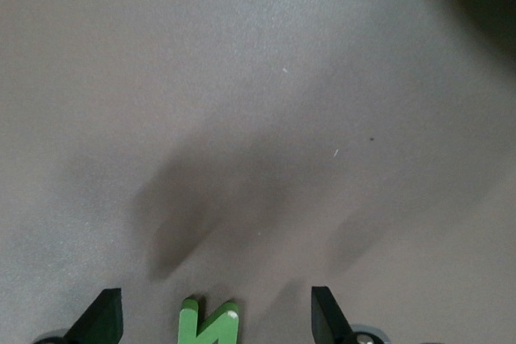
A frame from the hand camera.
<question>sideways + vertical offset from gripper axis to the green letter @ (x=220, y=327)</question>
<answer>Right 0.2 cm, then down 2.0 cm.</answer>
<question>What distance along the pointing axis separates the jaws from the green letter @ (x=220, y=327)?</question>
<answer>0.6 cm.</answer>
